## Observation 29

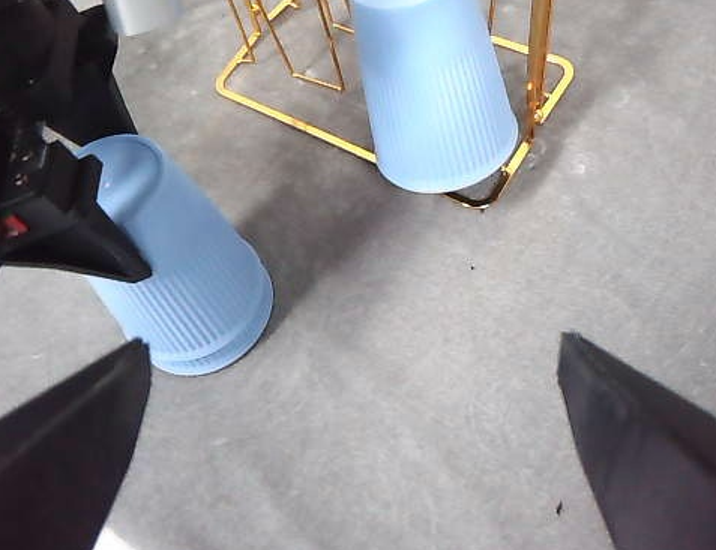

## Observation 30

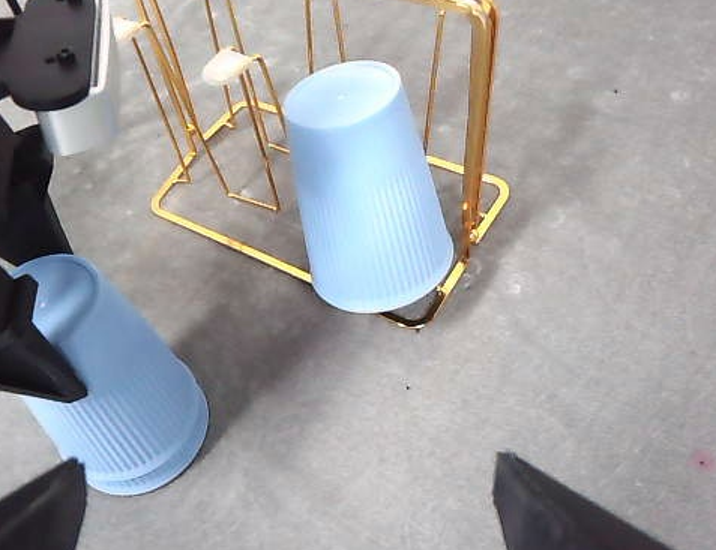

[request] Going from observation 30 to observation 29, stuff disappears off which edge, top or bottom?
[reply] Top
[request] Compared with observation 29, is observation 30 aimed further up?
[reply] Yes
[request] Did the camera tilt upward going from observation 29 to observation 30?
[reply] Yes
